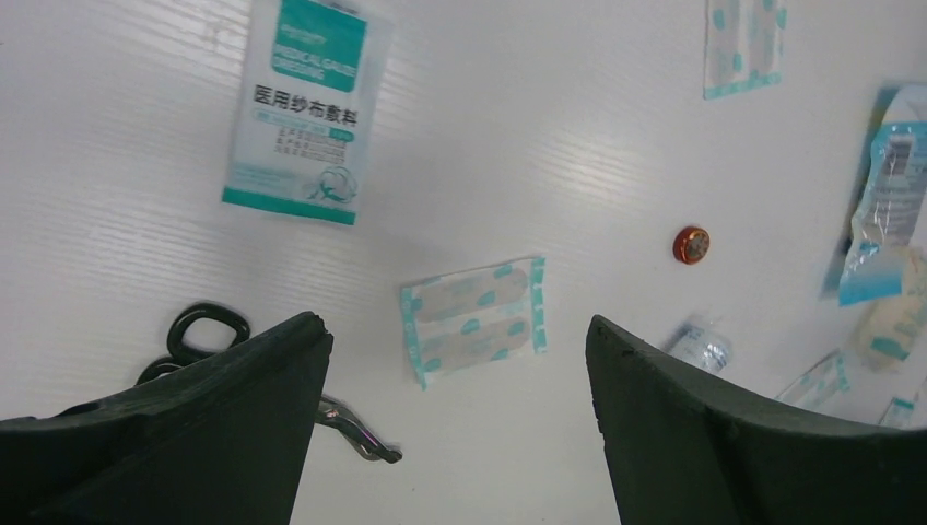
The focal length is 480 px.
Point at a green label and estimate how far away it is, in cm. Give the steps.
Location: (319, 33)
Edges: (277, 34), (360, 53)
Apparent span = sqrt((360 - 277)^2 + (53 - 34)^2) = 85 px
Physical span ≈ 3.5 cm
Distance from the camera = focal length * physical span / apparent span = 480 * 3.5 / 85 = 19.8 cm
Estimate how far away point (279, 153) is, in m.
0.21
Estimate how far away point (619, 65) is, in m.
0.26
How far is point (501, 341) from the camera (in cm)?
29.2
